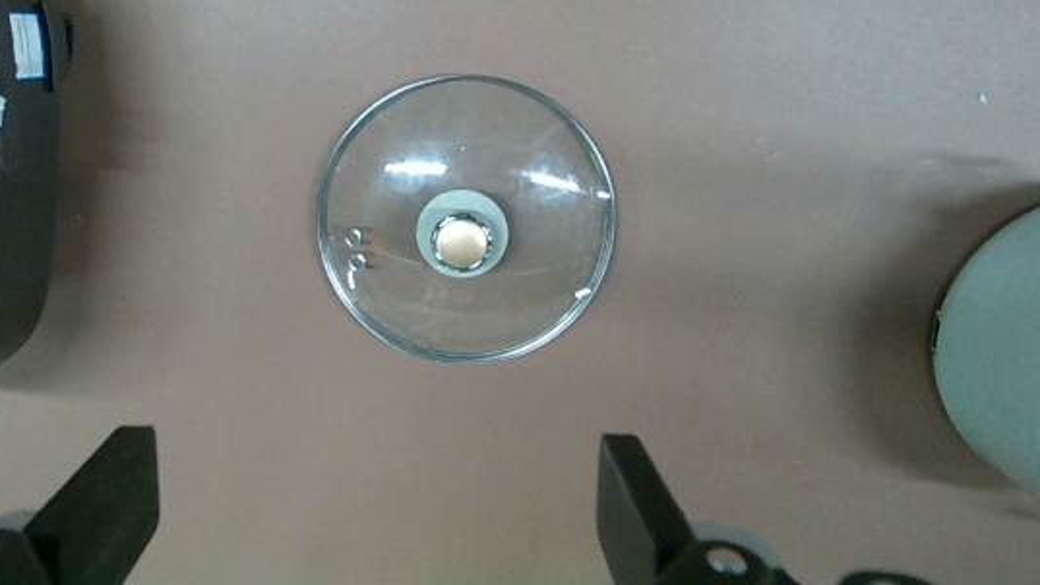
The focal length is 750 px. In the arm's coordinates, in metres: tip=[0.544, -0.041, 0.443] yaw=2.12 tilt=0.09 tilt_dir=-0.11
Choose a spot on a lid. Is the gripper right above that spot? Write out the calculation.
Lid: pixel (465, 200)
Going straight down, the gripper lands at: (443, 180)
Error right in the image ≈ 0.017 m
Error up in the image ≈ -0.012 m
Image right, in the arm's axes = (cos(yaw), sin(yaw)) = (cos(2.12), sin(2.12)) = (-0.522, 0.853)
Image up, in the arm's axes = (-sin(yaw), cos(yaw)) = (-0.853, -0.522)
Move = error right × image right + error up × image up = 0.017 × (-0.522, 0.853) + (-0.012) × (-0.853, -0.522) = (0.001, 0.021) m
Target = tip + move = (0.544, -0.041) + (0.001, 0.021) = (0.545, -0.020) m
Length of the move = √(0.001² + 0.021²) = 0.021 m
Lined up (within 0.02 m)? 0.021 ≥ 0.02, so no
